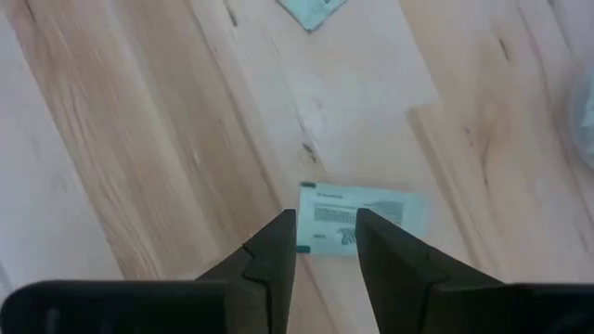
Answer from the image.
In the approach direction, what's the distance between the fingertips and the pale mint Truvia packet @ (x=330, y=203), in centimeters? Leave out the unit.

3.7

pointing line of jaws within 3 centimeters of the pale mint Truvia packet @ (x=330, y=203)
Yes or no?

yes

